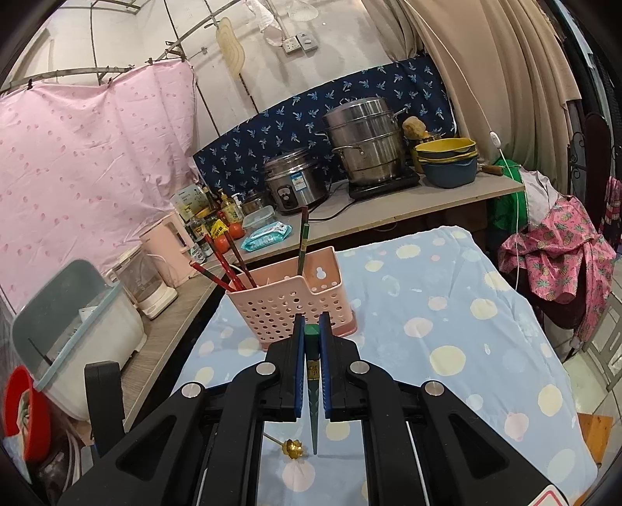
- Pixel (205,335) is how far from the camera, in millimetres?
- 538 millimetres.
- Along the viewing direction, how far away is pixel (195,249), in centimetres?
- 94.3 centimetres.
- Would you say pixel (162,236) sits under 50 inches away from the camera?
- Yep.
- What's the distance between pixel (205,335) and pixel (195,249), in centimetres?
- 52.3 centimetres.
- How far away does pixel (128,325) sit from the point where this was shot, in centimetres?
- 47.7 centimetres.
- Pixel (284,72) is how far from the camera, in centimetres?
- 101.7 centimetres.
